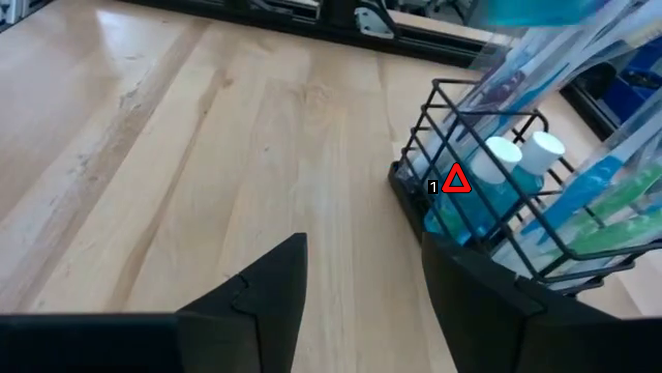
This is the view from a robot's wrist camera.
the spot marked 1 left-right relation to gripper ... right
